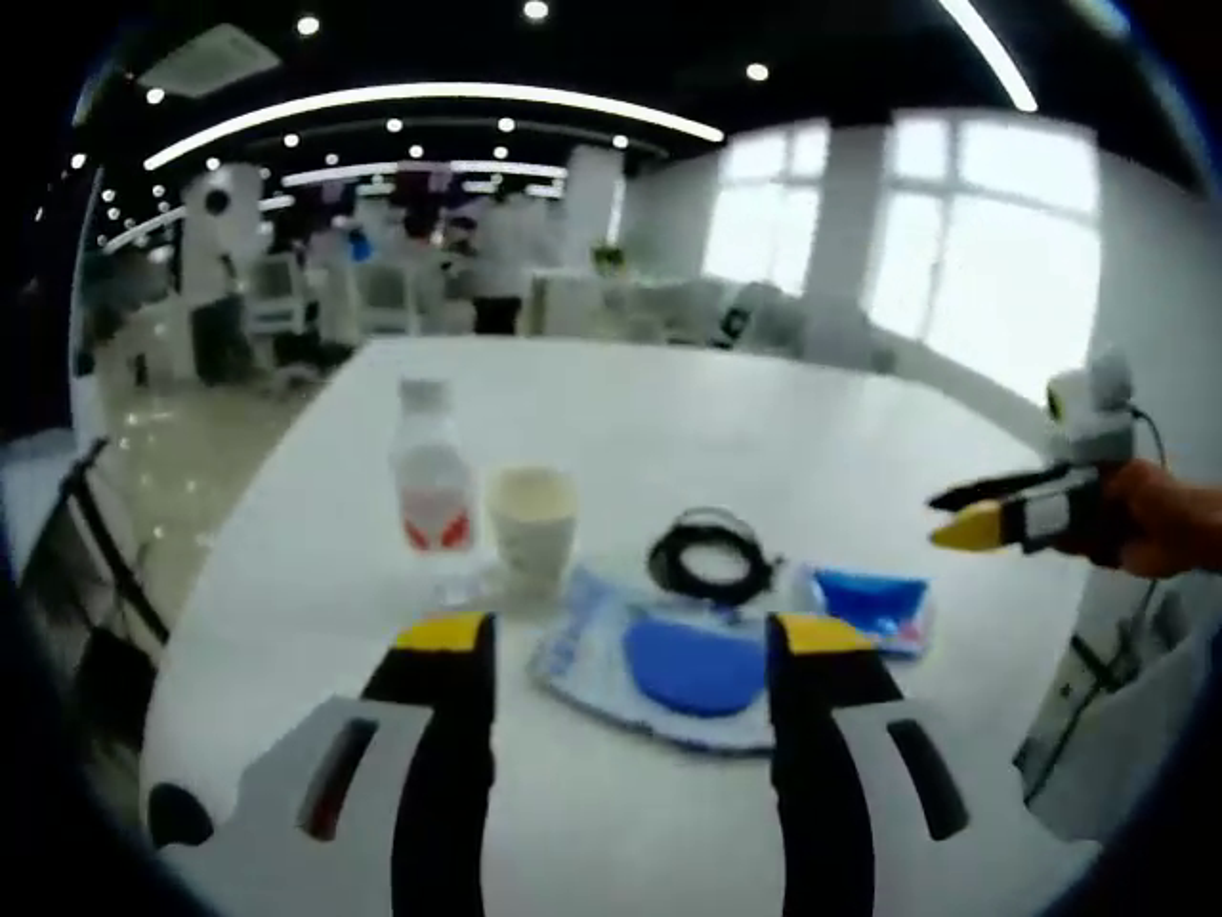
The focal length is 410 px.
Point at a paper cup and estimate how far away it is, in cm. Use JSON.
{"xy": [531, 501], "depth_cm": 29.2}
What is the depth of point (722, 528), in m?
0.403
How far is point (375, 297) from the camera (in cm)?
193.4
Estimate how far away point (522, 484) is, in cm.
30.3
